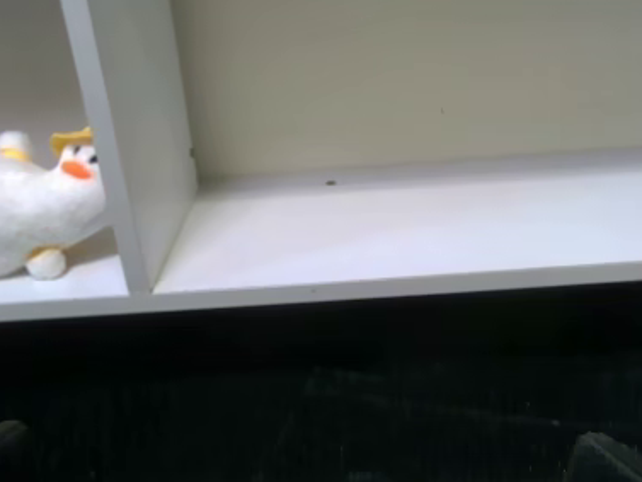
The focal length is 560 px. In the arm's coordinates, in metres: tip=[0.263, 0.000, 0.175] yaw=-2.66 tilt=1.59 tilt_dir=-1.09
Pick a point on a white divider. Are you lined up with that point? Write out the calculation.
White divider: pixel (128, 125)
Going straight down, the gripper lands: below the image
Error right in the image ≈ -0.096 m
Error up in the image ≈ 0.222 m
Image right, in the arm's axes = (cos(yaw), sin(yaw)) = (cos(-2.66), sin(-2.66)) = (-0.886, -0.463)
Image up, in the arm's axes = (-sin(yaw), cos(yaw)) = (0.463, -0.886)
Move = error right × image right + error up × image up = -0.096 × (-0.886, -0.463) + 0.222 × (0.463, -0.886) = (0.188, -0.152) m
Goal = tip + move = (0.263, 0.000) + (0.188, -0.152) = (0.451, -0.152) m
Distance to move = √(0.188² + (-0.152)²) = 0.242 m
Lined up (within 0.02 m)? 0.242 ≥ 0.02, so no
